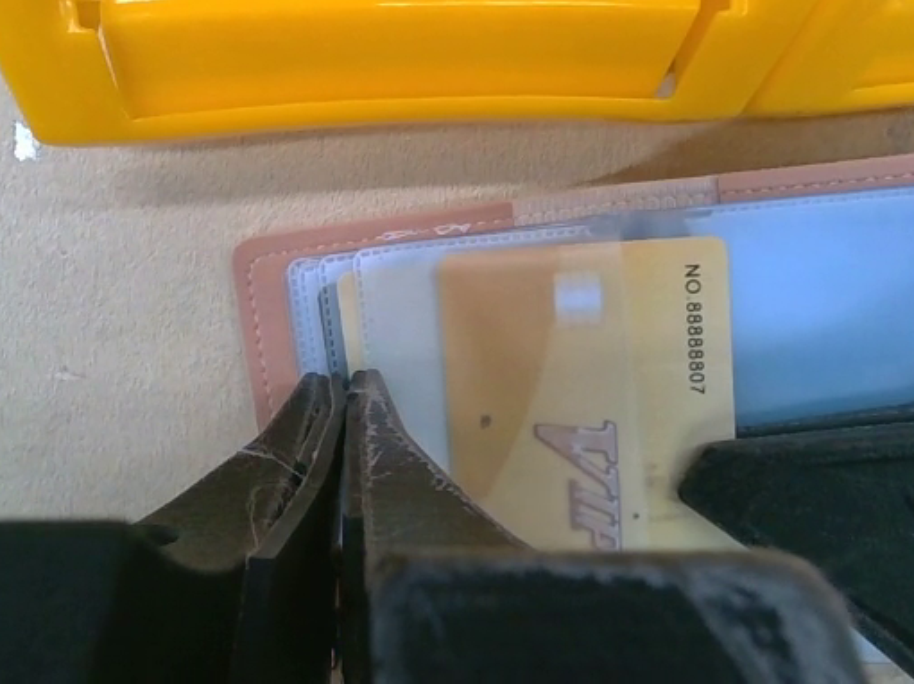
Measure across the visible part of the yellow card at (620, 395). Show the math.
True size ~ 5.4 cm
Endpoints: (446, 403), (732, 391)
Size in pixels = sqrt((732 - 446)**2 + (403 - 391)**2) = 286 px
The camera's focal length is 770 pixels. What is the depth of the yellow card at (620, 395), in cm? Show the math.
Depth = focal length * true size / size in pixels = 770 * 5.4 / 286 = 14.5 cm
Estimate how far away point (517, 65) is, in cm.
12.1
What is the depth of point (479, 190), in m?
0.16
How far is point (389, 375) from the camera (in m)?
0.15
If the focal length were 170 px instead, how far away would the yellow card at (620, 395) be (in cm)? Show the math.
Depth = focal length * true size / size in pixels = 170 * 5.4 / 286 = 3.2 cm
